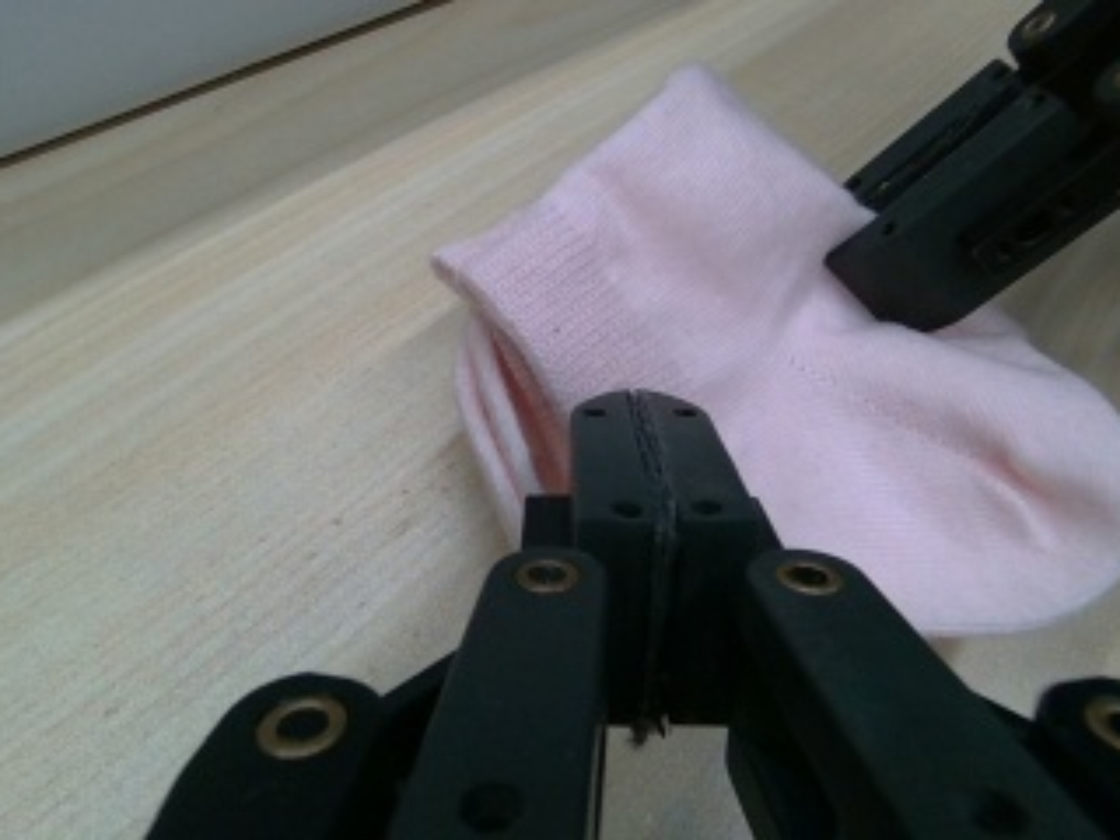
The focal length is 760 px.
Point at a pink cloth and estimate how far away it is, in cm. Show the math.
Pixel: (939, 463)
Edges: (508, 217), (1009, 628)
Apparent size = √((1009 - 508)² + (628 - 217)²) = 648 px
Real size ≈ 8.4 cm
Depth = focal length · real size / apparent size = 760 · 8.4 / 648 = 9.9 cm
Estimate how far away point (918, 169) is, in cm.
12.1
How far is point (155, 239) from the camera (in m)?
0.15
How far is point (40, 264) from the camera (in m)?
0.14
